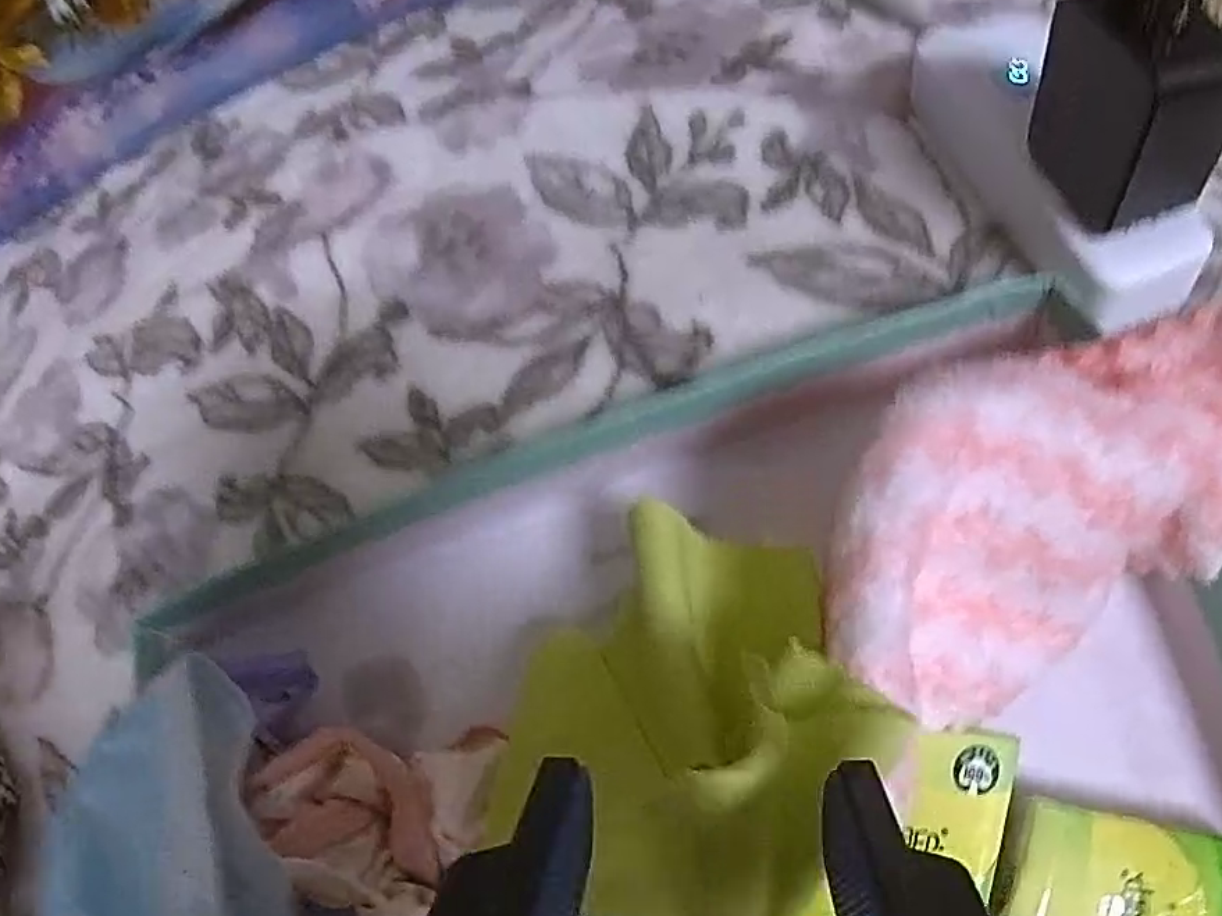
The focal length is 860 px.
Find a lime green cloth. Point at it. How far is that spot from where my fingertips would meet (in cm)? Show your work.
Where the fingertips would meet: at (704, 793), depth: about 12.9 cm
Lime green cloth: at (709, 723), depth: about 16.3 cm
Ahead = object depth - fingertip depth = 16.3 - 12.9 = 3.4 cm
Right of the fingertips: about 0.1 cm
Down from the fingertips: about -0.5 cm
Distance = sqrt(ahead^2 + right^2 + down^2) = sqrt(3.4^2 + 0.1^2 + (-0.5)^2) = 3.4 cm
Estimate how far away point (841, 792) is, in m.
0.111
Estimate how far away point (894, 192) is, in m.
0.262
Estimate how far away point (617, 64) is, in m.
0.300
